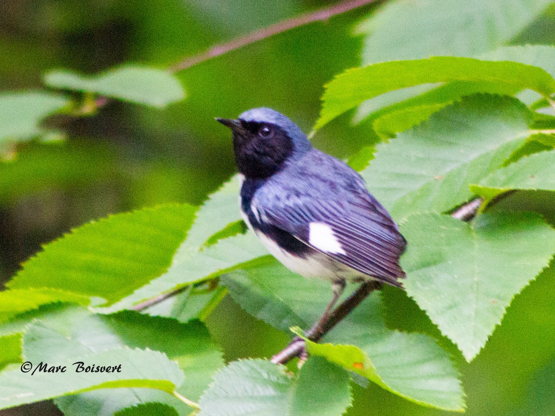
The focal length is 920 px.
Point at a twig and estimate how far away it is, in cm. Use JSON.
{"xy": [358, 297], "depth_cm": 34.8}
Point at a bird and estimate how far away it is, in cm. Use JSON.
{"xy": [311, 207], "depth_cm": 36.2}
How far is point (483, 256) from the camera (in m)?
0.30
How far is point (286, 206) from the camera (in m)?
0.36
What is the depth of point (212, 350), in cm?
32.0
